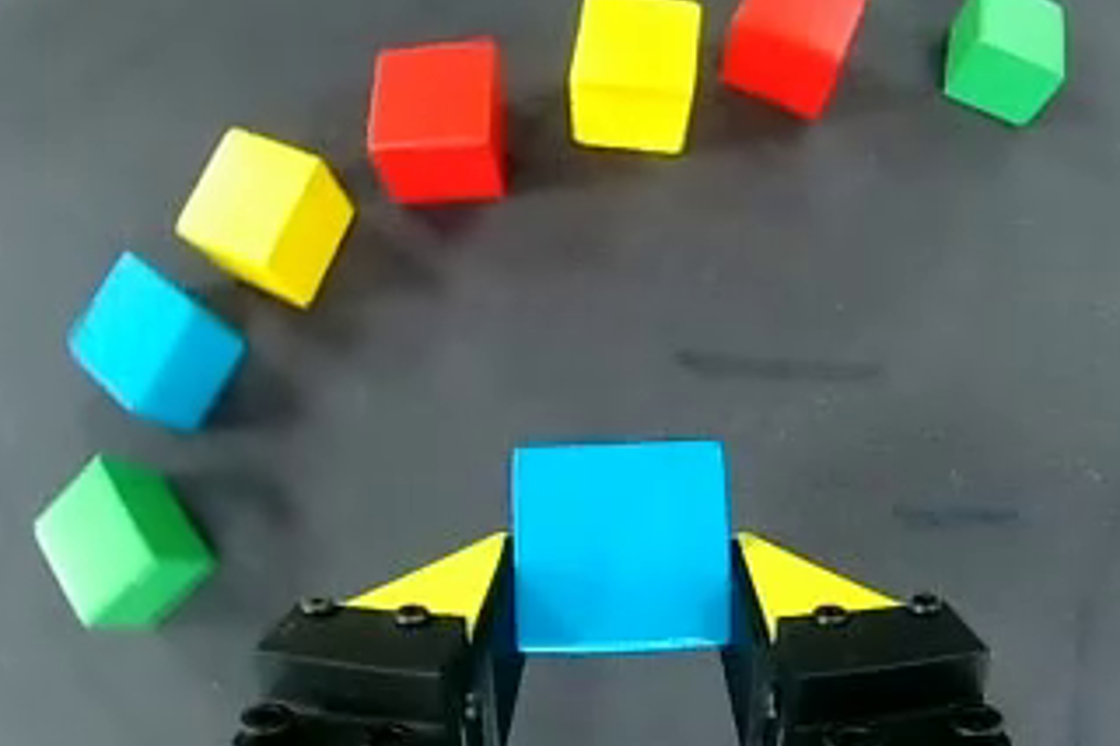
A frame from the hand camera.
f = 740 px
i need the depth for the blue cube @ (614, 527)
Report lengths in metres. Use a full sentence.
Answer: In camera coordinates, the blue cube @ (614, 527) has a depth of 0.098 metres.
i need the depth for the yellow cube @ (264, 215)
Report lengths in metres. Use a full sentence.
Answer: In camera coordinates, the yellow cube @ (264, 215) has a depth of 0.157 metres.
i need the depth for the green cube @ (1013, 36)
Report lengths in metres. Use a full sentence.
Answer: In camera coordinates, the green cube @ (1013, 36) has a depth of 0.189 metres.
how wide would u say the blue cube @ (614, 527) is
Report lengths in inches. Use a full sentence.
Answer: The blue cube @ (614, 527) is approximately 1.2 inches in width.
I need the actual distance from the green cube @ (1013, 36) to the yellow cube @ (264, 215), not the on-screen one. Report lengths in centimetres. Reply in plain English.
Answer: Straight-line distance, the green cube @ (1013, 36) to the yellow cube @ (264, 215): 20.6 centimetres.
